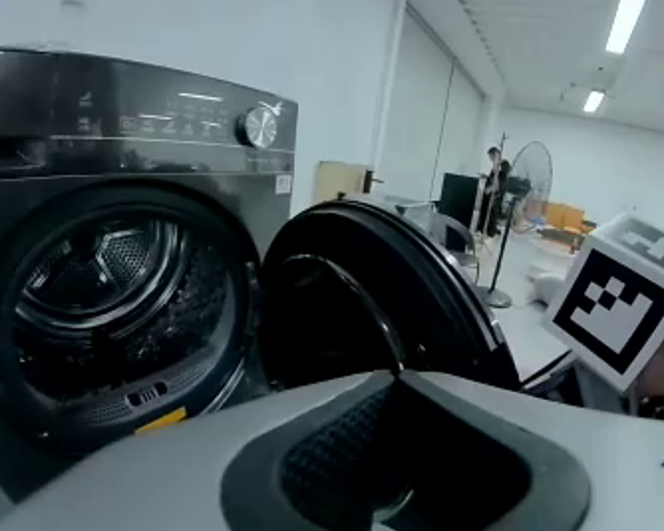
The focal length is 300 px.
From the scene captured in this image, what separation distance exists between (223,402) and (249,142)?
1.535 ft

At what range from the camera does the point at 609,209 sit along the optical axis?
3575 mm

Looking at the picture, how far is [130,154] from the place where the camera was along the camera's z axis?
323 mm

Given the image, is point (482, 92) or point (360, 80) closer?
point (360, 80)

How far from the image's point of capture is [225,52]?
111.0cm

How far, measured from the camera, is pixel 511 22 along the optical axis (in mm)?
2163

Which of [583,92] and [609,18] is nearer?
[609,18]

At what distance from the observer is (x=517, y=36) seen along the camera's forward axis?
2.38 metres

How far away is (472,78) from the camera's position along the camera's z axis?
3.48 m

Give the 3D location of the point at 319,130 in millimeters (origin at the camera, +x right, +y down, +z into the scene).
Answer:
(-96, -803, 1684)

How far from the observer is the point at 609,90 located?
2504 millimetres

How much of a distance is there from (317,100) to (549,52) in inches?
127.36

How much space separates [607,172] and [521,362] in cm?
441.3

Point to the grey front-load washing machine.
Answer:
(72, 122)

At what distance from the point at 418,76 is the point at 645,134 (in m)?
4.35

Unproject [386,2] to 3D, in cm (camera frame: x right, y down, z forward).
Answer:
(32.2, -188.5, 164.0)

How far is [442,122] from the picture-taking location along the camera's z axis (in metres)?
3.20

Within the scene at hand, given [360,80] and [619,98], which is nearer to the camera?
[360,80]

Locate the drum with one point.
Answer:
(110, 275)
